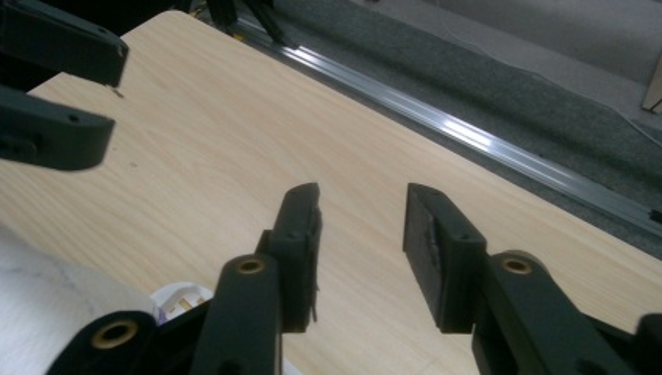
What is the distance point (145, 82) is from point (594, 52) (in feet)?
5.440

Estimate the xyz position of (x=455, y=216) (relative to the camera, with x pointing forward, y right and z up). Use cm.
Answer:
(8.2, 3.1, -0.7)

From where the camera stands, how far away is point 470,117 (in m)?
1.196

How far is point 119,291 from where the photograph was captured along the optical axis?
0.279 metres

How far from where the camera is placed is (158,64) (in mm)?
418

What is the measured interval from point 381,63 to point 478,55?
39.4 centimetres

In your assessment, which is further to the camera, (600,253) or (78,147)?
(600,253)

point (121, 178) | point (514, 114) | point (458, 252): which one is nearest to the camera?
point (458, 252)

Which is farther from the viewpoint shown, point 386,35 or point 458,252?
point 386,35

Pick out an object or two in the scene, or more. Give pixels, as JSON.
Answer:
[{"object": "cloth", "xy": [47, 288]}]

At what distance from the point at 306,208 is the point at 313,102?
316 millimetres

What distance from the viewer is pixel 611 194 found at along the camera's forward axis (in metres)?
1.027

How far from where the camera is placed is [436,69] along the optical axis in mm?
1313

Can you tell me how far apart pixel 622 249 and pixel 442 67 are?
1163 millimetres

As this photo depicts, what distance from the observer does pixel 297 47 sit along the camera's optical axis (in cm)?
136.0

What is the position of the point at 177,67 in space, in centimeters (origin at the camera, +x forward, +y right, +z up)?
(41.5, -18.8, 14.9)

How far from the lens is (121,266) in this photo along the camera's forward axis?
291mm

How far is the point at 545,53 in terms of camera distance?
4.453ft
